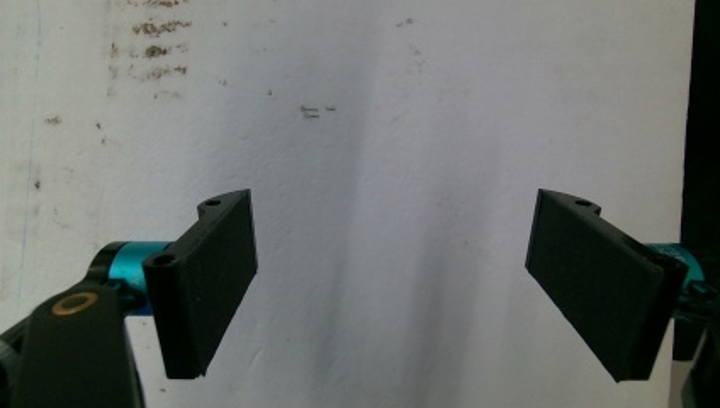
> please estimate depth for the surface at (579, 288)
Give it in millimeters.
approximately 87 mm
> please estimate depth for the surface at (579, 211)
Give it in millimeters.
approximately 88 mm
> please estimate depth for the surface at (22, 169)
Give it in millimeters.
approximately 177 mm
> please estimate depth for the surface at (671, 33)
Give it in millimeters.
approximately 158 mm
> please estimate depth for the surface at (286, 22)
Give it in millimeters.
approximately 171 mm
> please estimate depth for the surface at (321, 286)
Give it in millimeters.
approximately 165 mm
